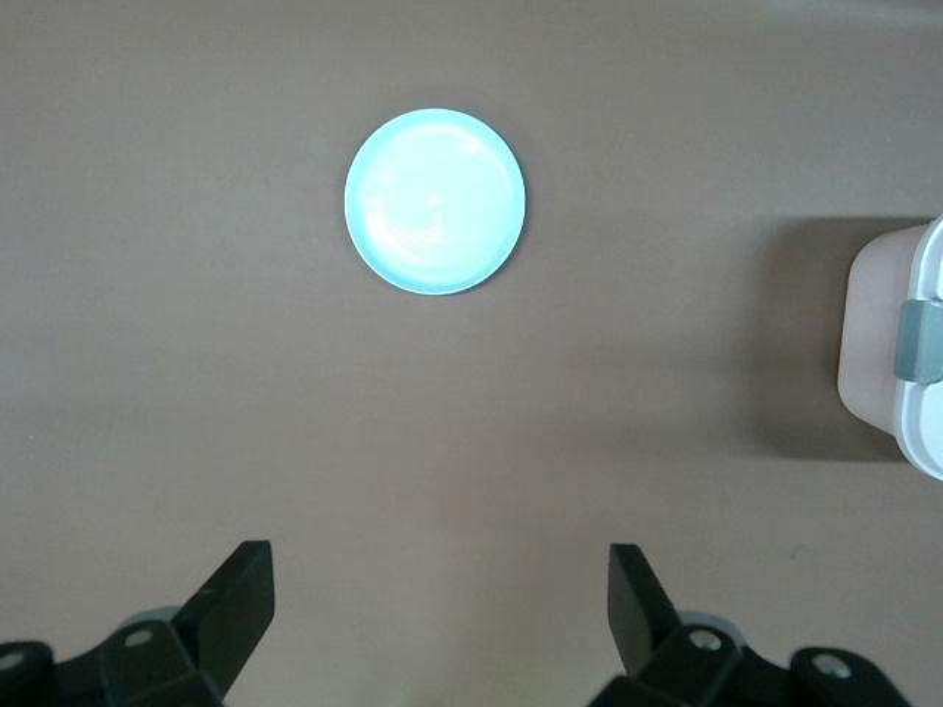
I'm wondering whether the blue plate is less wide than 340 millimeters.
yes
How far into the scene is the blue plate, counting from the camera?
Roughly 591 millimeters from the viewpoint.
